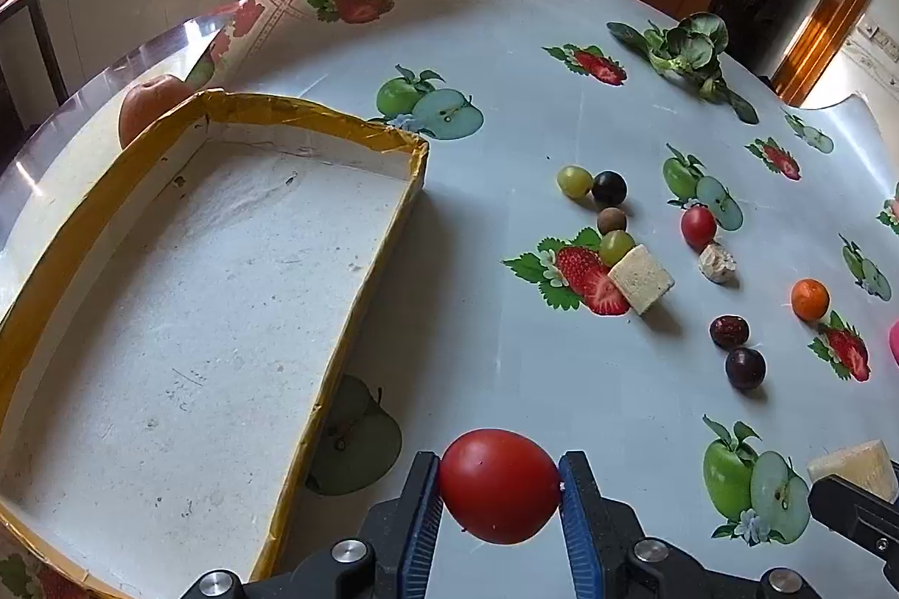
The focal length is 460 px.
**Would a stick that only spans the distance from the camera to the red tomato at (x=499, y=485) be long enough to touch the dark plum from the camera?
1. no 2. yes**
1. no

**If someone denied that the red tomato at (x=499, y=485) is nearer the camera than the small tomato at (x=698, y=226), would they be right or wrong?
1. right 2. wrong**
2. wrong

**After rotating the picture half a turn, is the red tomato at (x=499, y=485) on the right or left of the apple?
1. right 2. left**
2. left

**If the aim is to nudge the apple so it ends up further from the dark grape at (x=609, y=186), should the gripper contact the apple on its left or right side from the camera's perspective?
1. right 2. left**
1. right

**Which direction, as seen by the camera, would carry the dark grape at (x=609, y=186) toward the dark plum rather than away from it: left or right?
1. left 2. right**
2. right

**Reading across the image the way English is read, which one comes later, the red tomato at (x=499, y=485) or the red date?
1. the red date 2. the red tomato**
1. the red date

